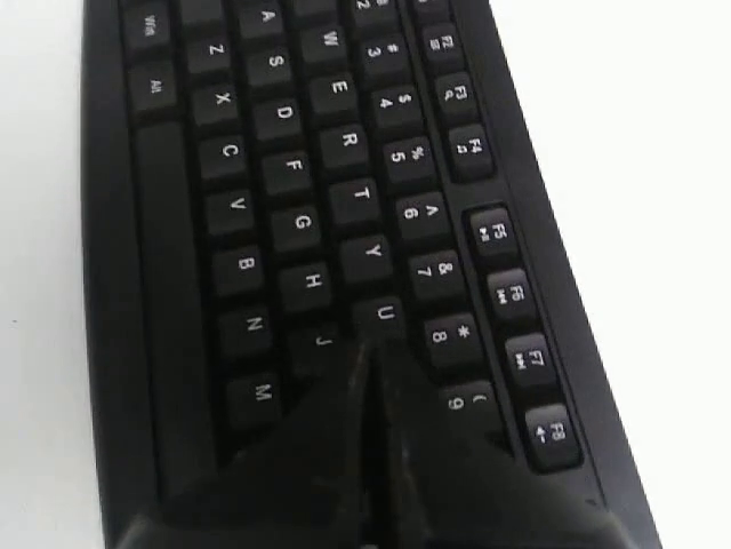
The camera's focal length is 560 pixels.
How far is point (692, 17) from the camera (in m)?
0.207
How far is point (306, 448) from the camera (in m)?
0.073
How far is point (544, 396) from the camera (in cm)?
15.2
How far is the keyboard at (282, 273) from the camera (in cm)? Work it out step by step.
True size ≈ 14.8 cm
Edges: (86, 273), (570, 273)
Size in the image = 570 - 86 = 484 px
Depth = focal length × true size / size in the image = 560 × 14.8 / 484 = 17.1 cm
